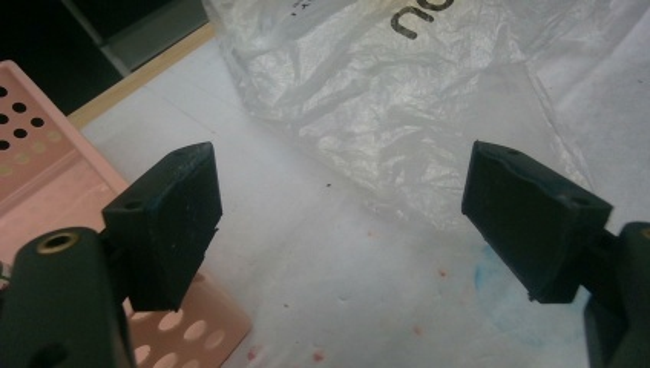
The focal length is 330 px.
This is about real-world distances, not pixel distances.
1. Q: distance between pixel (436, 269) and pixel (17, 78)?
295 mm
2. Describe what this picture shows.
Two dark gripper fingers are open over a white surface with red and blue stains, with a pink perforated plastic basket on the left and a crinkled translucent plastic bag at the top.
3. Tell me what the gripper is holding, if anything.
Nothing; it's open and empty
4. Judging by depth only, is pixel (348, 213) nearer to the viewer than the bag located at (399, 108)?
Yep
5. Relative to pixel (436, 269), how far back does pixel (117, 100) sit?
226 mm
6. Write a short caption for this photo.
Gripper above a stained white surface
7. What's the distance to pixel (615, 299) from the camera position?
62 mm
